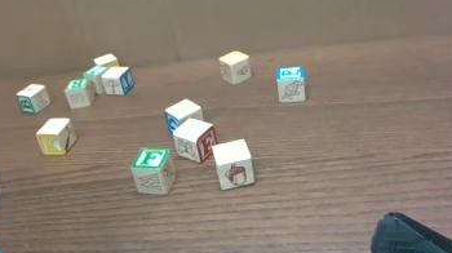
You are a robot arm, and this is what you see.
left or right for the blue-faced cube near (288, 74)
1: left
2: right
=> 2
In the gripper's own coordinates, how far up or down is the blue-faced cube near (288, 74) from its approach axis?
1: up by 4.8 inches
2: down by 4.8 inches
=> 2
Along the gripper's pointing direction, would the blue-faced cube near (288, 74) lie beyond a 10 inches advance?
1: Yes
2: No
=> 1
